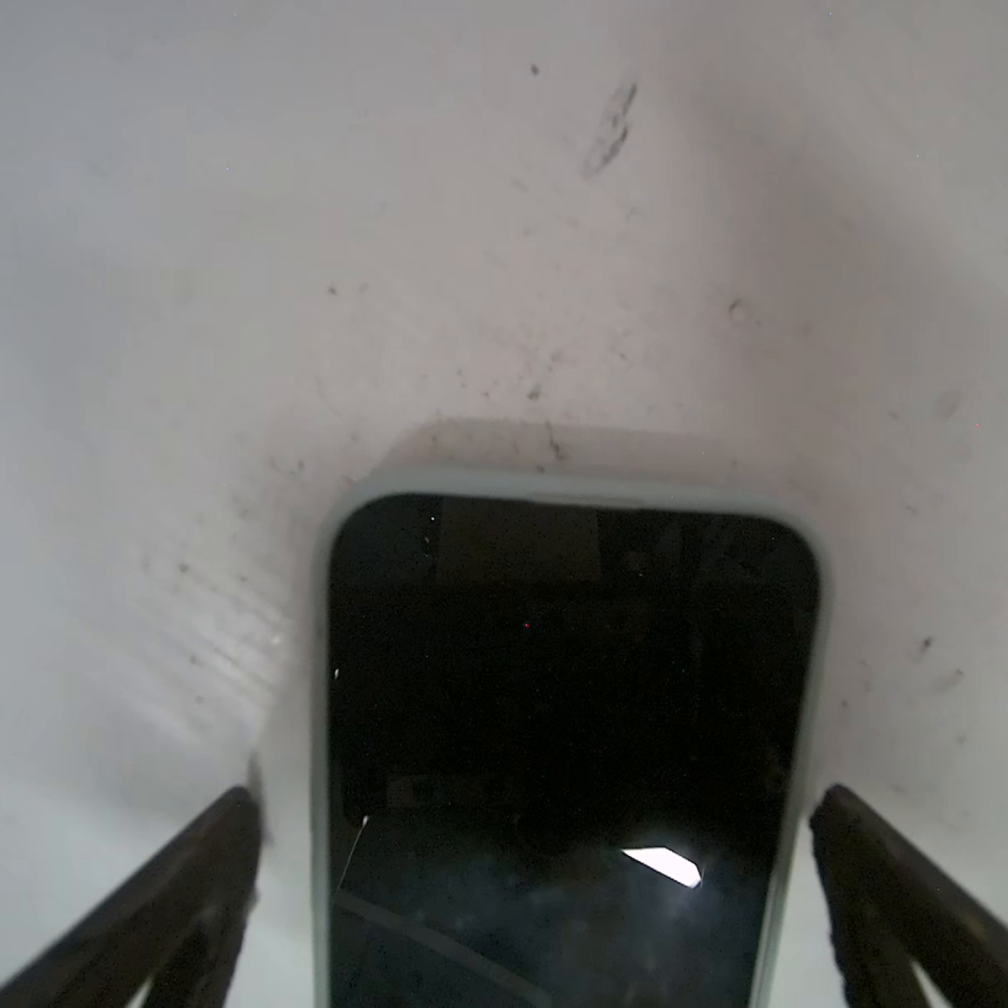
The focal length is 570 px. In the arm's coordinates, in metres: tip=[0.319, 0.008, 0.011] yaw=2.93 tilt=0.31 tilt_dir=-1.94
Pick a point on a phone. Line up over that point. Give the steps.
Phone: pixel (568, 698)
Going straight down, the gripper lands at: (527, 819)
Offset right in the picture ≈ 0.007 m
Offset up in the picture ≈ 0.022 m
Picture right, in the arm's axes = (cos(yaw), sin(yaw)) = (cos(2.93), sin(2.93)) = (-0.978, 0.210)
Picture up, in the arm's axes = (-sin(yaw), cos(yaw)) = (-0.210, -0.978)
Move = offset right × picture right + offset up × picture up = 0.007 × (-0.978, 0.210) + 0.022 × (-0.210, -0.978) = (-0.011, -0.020) m
Goal = tip + move = (0.319, 0.008) + (-0.011, -0.020) = (0.308, -0.012) m
Distance to move = √((-0.011)² + (-0.020)²) = 0.023 m
Lined up already (within 0.02 m)? 0.023 ≥ 0.02, so no
